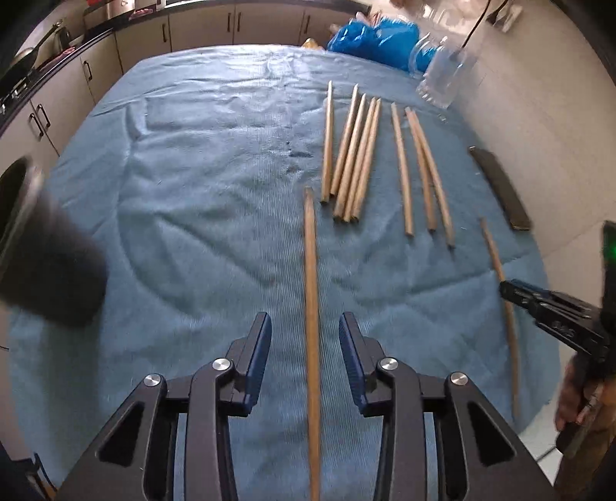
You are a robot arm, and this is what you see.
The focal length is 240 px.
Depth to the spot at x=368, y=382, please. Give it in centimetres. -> 6.9 centimetres
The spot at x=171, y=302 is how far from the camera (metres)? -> 0.134 metres
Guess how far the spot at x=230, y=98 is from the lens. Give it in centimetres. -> 23.0 centimetres
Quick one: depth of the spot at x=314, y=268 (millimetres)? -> 161 millimetres
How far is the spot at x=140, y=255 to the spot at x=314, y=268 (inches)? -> 5.0 inches
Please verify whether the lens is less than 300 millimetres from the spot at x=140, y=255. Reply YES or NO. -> YES
